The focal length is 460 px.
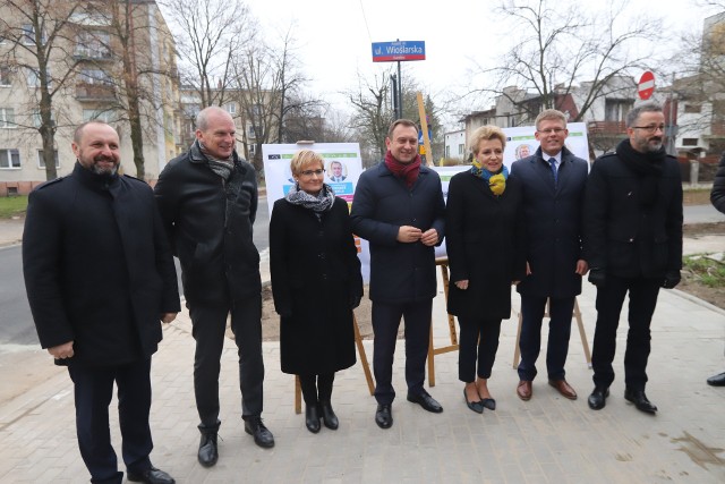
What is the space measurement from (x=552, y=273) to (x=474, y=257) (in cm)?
66

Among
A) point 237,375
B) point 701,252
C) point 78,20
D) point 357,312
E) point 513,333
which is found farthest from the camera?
point 78,20

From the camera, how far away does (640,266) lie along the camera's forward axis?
3332 millimetres

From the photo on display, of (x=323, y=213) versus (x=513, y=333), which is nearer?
(x=323, y=213)

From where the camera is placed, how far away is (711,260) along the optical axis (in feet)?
26.7

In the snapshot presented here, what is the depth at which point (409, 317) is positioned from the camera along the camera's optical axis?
3.58 metres

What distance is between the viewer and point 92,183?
249 centimetres

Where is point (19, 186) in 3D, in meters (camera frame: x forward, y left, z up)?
(34.75, 25.65, 4.15)

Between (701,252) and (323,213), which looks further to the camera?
(701,252)

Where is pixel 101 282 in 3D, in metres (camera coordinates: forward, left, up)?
(2.48, 1.40, -0.22)

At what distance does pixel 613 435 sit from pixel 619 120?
46434mm

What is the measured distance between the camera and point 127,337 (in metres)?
2.57

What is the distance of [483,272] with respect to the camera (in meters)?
3.40

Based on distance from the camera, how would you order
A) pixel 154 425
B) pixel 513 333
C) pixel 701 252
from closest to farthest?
1. pixel 154 425
2. pixel 513 333
3. pixel 701 252

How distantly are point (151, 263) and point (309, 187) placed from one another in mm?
1122

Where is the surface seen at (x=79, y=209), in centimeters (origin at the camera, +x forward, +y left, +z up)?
(242, 147, 17)

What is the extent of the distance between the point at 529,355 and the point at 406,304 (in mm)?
1179

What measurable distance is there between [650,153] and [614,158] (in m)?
0.23

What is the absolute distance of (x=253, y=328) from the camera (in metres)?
3.23

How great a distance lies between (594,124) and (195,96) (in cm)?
3397

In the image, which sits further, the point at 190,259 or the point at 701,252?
the point at 701,252

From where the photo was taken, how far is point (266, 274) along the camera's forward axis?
9.25m

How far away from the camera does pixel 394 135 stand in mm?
3369
